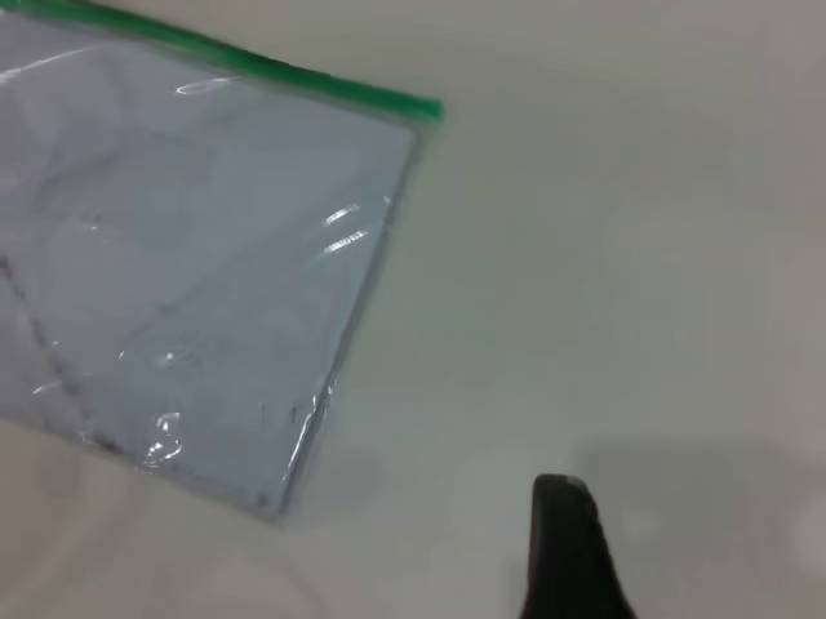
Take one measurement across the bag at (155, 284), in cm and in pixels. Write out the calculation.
Real size ~ 23.6 cm
Edge pixels: (108, 450), (224, 46)
Size in the image = sqrt((224 - 108)**2 + (450 - 46)**2) = 420 px
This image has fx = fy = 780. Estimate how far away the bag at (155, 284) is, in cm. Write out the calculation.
Depth = focal length * real size / size in the image = 780 * 23.6 / 420 = 43.8 cm
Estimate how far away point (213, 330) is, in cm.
42.3
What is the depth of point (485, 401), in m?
0.396
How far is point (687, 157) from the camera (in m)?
0.406
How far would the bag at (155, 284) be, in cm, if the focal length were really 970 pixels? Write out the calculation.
Depth = focal length * real size / size in the image = 970 * 23.6 / 420 = 54.5 cm
